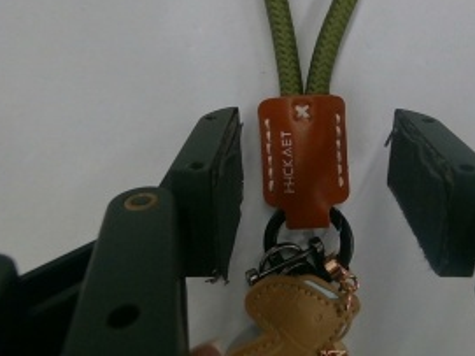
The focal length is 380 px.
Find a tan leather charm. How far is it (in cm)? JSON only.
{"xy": [302, 314], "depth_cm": 11.2}
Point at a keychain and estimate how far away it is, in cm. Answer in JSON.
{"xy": [304, 156], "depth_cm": 11.0}
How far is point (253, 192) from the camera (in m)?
0.121
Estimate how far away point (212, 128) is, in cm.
9.1
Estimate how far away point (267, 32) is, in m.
0.118
